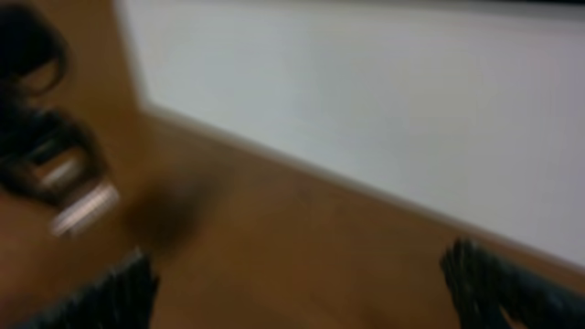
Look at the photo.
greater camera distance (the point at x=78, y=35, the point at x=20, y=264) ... the point at x=78, y=35
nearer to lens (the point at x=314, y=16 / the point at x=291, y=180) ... the point at x=314, y=16
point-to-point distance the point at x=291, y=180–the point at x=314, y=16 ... 34.5 cm
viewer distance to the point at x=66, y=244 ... 52.4 cm
